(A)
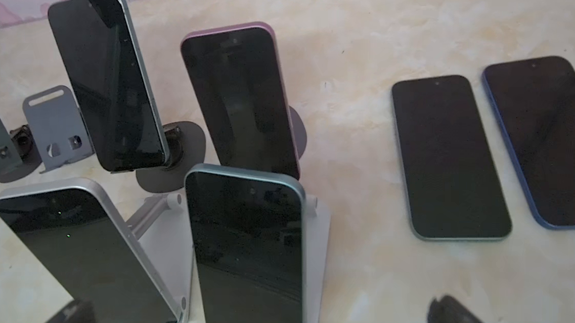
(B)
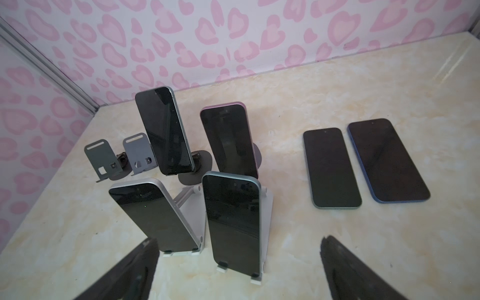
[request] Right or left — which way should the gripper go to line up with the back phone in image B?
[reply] Right
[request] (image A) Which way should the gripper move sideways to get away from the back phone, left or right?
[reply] Left
